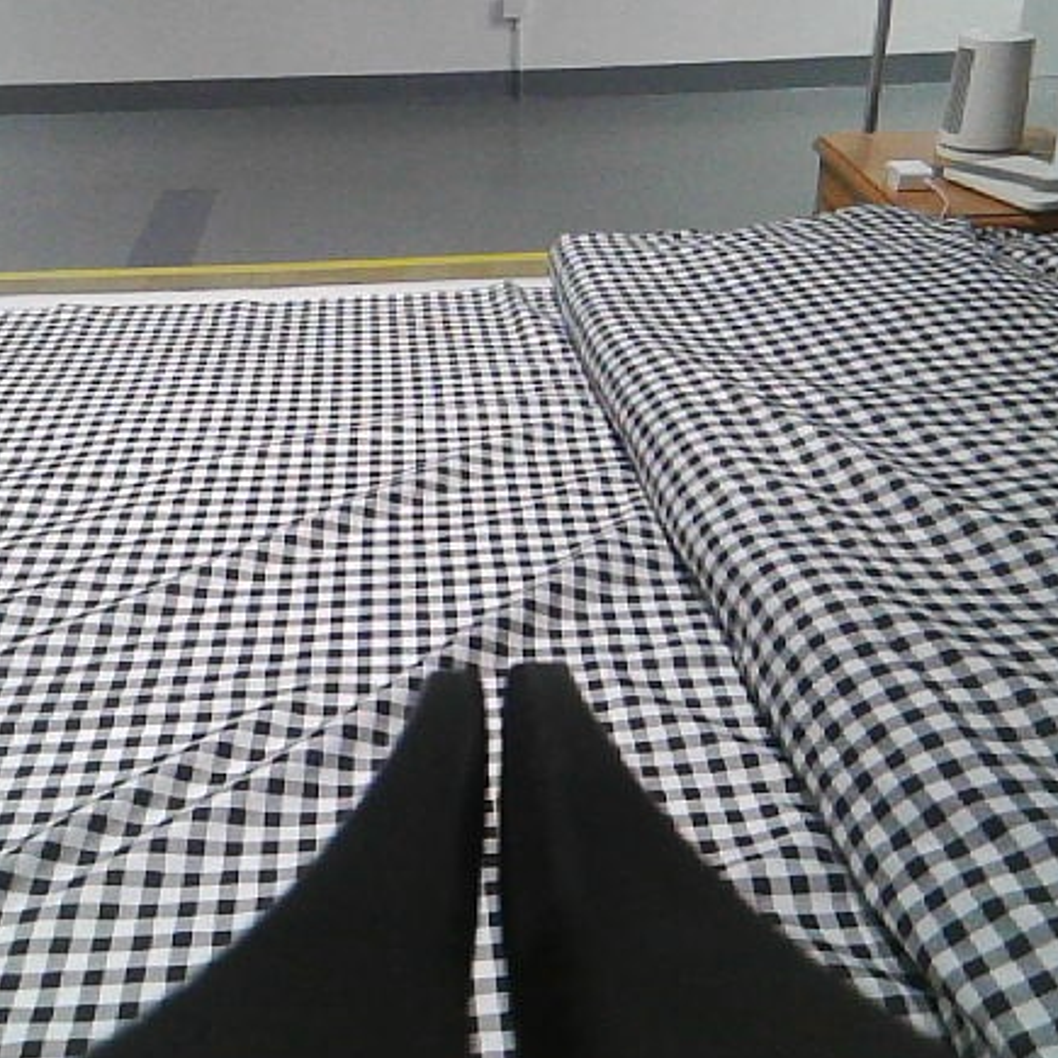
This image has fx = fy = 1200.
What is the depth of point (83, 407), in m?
1.22
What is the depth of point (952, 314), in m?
1.15
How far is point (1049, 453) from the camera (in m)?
0.90
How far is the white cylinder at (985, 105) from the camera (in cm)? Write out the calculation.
Real size ≈ 17.1 cm
Opposite edges: (979, 148), (996, 35)
Apparent size = √((996 − 979)² + (148 − 35)²) = 114 px
Distance = focal length × real size ÷ apparent size = 1200 × 17.1 ÷ 114 = 180.0 cm
